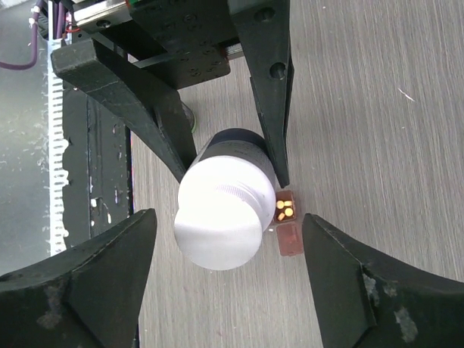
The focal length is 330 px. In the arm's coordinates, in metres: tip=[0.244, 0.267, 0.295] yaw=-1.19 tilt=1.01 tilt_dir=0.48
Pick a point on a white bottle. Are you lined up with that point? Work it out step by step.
White bottle: pixel (227, 189)
Going straight down, the gripper lands at: (226, 219)
Gap right in the image ≈ 0.003 m
Gap up in the image ≈ 0.013 m
Image right, in the arm's axes = (cos(yaw), sin(yaw)) = (cos(-1.19), sin(-1.19)) = (0.372, -0.928)
Image up, in the arm's axes = (-sin(yaw), cos(yaw)) = (0.928, 0.372)
Move = gap right * image right + gap up * image up = 0.003 * (0.372, -0.928) + 0.013 * (0.928, 0.372) = (0.013, 0.002) m
New position = tip + move = (0.244, 0.267) + (0.013, 0.002) = (0.257, 0.269) m
Distance to move = sqrt(0.013^2 + 0.002^2) = 0.013 m
Lined up (within 0.02 m)? 0.013 < 0.02, so yes
